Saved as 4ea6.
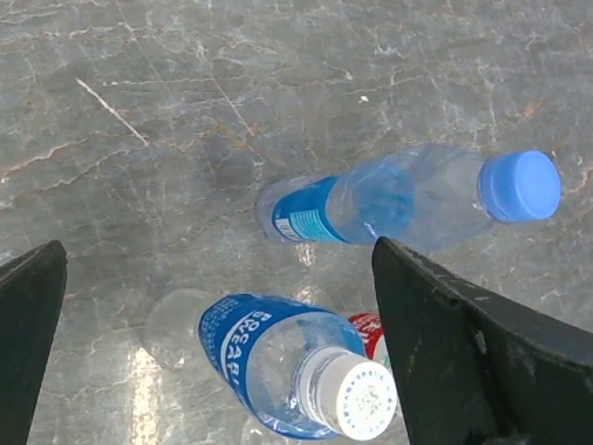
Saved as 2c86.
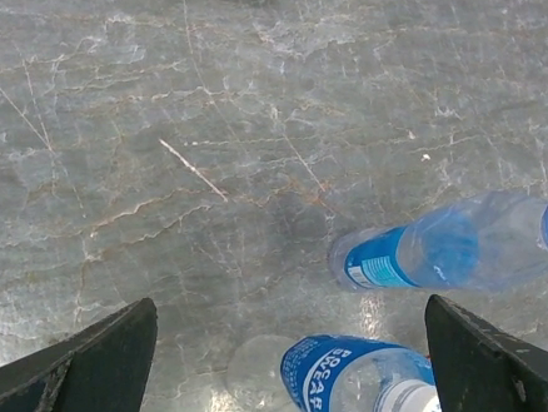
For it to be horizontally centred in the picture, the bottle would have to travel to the left.
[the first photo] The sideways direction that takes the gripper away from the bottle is left.
